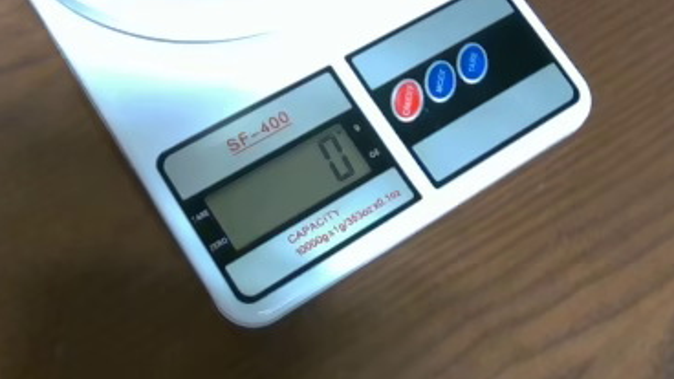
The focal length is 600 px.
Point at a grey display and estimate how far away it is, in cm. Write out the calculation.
Position in the image: (308, 174)
Opposite edges: (220, 224), (355, 146)
Apparent size = sqrt((355 - 220)**2 + (224 - 146)**2) = 156 px
Physical size ~ 5.1 cm
Depth = focal length * physical size / apparent size = 600 * 5.1 / 156 = 19.6 cm
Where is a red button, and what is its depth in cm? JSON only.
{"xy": [407, 94], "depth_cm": 20.2}
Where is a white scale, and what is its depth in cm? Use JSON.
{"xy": [308, 132], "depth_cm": 19.5}
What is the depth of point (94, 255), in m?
0.20
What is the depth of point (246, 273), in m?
0.18
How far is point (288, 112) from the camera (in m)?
0.20
